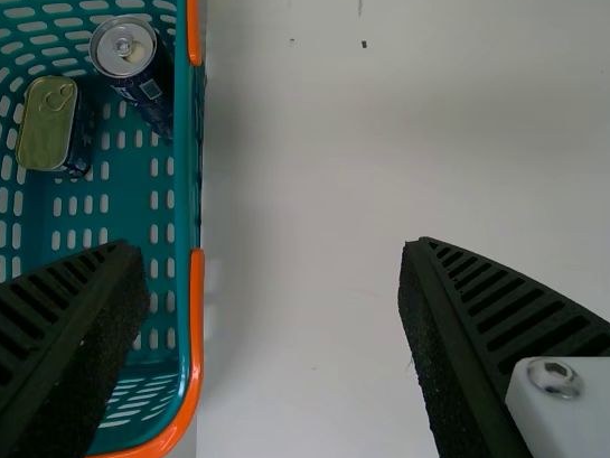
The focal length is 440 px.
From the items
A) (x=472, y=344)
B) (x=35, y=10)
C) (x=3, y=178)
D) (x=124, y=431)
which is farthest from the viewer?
(x=3, y=178)

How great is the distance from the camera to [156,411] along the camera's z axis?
0.322 m

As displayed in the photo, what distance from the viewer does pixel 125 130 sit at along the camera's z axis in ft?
1.596

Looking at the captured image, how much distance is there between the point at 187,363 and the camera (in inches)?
10.01

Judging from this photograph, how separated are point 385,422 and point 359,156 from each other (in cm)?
19.1

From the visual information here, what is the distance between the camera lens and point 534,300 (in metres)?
0.090

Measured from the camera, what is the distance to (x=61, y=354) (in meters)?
0.078

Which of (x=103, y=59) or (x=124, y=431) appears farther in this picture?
(x=103, y=59)

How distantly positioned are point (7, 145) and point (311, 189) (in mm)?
329

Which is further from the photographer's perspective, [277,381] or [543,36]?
[543,36]

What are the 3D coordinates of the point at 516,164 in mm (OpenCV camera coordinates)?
(159, -49, 327)

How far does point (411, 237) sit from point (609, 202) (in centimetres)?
15.0

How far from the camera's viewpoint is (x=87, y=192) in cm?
47.8

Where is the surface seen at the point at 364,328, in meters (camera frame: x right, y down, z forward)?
(0.042, 0.071, 0.314)

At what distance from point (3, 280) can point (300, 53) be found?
13.97 inches

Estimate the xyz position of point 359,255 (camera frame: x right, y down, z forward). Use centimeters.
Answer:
(4.0, 1.9, 32.1)

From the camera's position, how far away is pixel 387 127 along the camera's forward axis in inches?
13.15

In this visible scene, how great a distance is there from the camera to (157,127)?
432 millimetres

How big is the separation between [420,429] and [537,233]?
163mm

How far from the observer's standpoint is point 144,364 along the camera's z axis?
0.449m

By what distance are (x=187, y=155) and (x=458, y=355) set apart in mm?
224

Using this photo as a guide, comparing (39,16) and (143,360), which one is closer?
(39,16)

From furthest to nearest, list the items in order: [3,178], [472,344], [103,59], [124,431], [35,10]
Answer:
[3,178], [35,10], [103,59], [124,431], [472,344]
